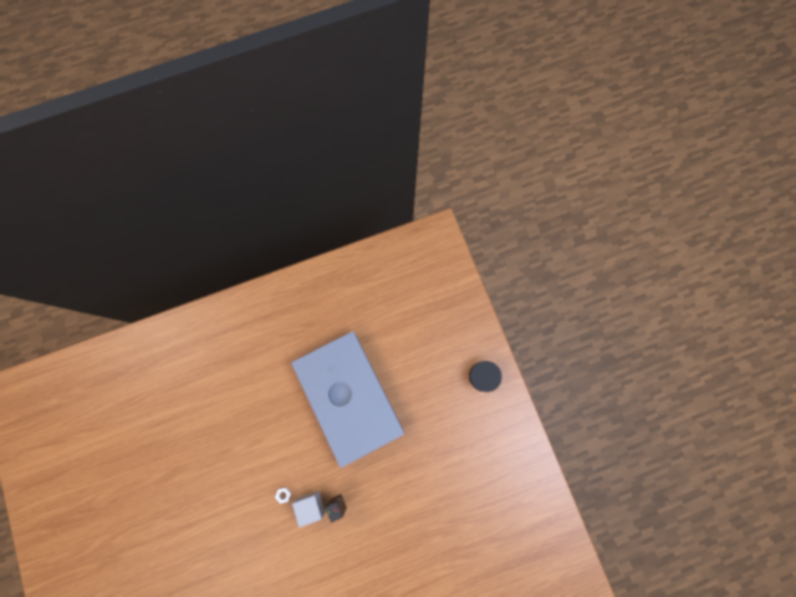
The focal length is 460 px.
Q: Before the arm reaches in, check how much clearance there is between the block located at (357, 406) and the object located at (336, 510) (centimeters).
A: 4.2
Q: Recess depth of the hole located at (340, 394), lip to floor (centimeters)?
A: 1.2
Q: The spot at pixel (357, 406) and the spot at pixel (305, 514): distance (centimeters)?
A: 17.0
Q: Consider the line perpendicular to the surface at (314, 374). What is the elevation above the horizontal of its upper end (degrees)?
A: 90
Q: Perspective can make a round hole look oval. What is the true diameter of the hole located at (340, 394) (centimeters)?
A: 3.6
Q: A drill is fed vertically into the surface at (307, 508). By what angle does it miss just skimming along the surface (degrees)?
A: 90
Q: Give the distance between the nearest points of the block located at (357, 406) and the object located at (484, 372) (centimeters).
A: 12.8
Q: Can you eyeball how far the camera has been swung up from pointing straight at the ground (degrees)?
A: 10
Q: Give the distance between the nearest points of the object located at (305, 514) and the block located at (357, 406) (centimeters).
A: 5.2
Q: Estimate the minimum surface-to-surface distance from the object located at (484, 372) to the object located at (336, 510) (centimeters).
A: 26.1
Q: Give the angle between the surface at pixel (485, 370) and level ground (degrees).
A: 1
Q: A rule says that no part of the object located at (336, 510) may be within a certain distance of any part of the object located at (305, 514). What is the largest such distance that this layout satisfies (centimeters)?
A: 1.3
